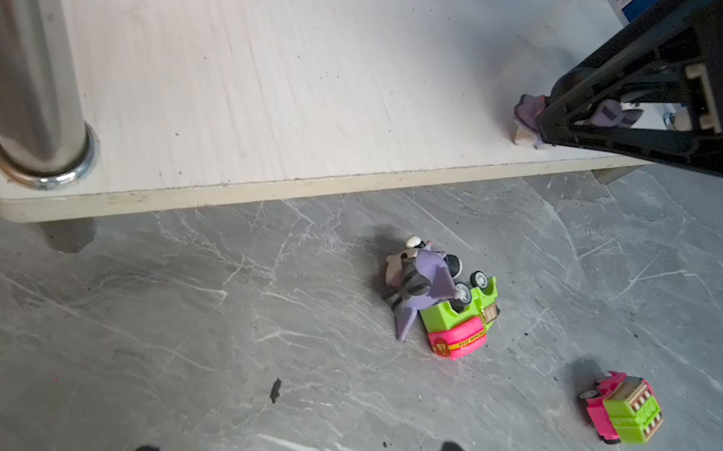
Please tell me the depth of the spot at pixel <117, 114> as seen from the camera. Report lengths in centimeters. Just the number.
13.7
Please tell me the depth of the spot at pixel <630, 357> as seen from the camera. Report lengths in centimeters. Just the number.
34.4
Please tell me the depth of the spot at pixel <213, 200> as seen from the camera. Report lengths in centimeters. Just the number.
15.3
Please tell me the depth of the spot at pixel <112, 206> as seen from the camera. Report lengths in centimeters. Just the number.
13.0
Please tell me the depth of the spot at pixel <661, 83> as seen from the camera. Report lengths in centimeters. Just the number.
20.2
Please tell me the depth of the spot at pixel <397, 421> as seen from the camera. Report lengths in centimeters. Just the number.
22.0
